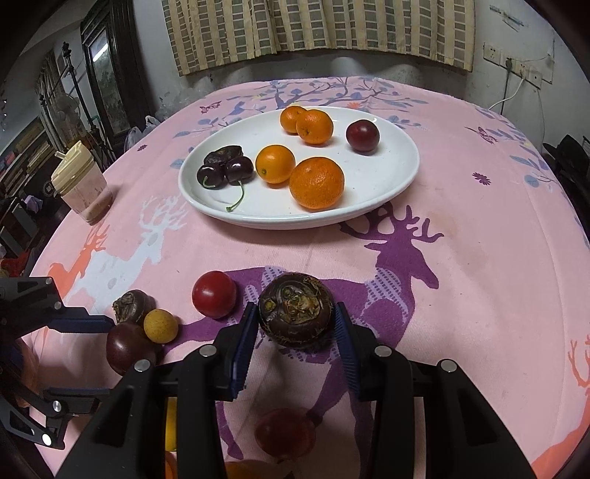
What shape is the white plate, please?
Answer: The white plate is round with a raised rim.
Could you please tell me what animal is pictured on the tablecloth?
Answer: Deer with antlers
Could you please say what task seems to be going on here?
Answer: A gripper seems to be picking up pieces of fruit, possibly to move them to the plate.
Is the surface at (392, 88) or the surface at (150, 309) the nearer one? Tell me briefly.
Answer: It looks like the surface at (150, 309) is nearer.
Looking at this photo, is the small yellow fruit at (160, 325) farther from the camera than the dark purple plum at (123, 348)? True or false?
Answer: True
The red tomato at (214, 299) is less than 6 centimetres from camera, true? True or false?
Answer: False
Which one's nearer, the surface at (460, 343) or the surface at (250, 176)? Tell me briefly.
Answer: It's the surface at (460, 343).
